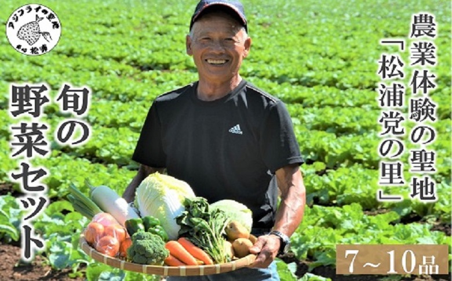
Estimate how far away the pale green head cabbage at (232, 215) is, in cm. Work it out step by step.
Edges: (210, 204), (252, 223)
Actual span ≈ 20.2 cm
Span in pixels = √((252 - 210)² + (223 - 204)²) = 46 px
Focal length ≈ 790 px
Depth = focal length × actual span / span in pixels = 790 × 20.2 / 46 = 346.9 cm
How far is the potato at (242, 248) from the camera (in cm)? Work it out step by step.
Edges: (231, 245), (253, 245)
Actual span ≈ 8.8 cm
Span in pixels = 253 - 231 = 22 px
Depth = focal length × actual span / span in pixels = 790 × 8.8 / 22 = 316.0 cm
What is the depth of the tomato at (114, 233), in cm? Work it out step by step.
Edges: (104, 233), (126, 233)
Actual span ≈ 9.2 cm
Span in pixels = 126 - 104 = 22 px
Depth = focal length × actual span / span in pixels = 790 × 9.2 / 22 = 330.4 cm
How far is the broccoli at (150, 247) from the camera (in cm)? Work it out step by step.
Edges: (127, 251), (169, 251)
Actual span ≈ 16.8 cm
Span in pixels = 169 - 127 = 42 px
Depth = focal length × actual span / span in pixels = 790 × 16.8 / 42 = 316.0 cm
